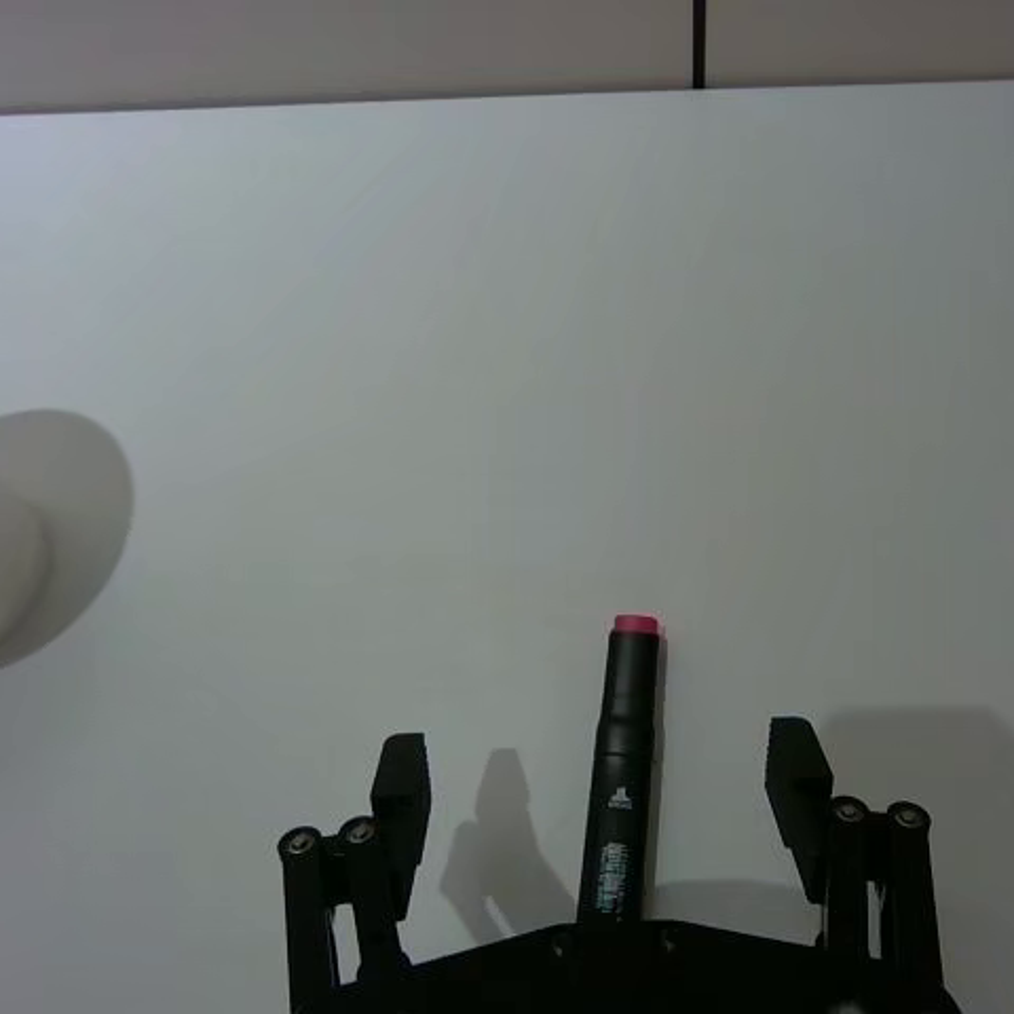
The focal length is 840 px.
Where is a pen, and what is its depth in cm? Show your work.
Position in the image: (620, 772)
Opposite edges: (594, 766), (655, 772)
Size in pixels = sqrt((655 - 594)^2 + (772 - 766)^2) = 61 px
Real size ≈ 1.5 cm
Distance from the camera = focal length * real size / size in pixels = 840 * 1.5 / 61 = 20.7 cm
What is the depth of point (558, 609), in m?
0.244
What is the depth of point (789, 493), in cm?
25.2
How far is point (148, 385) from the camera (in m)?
0.290
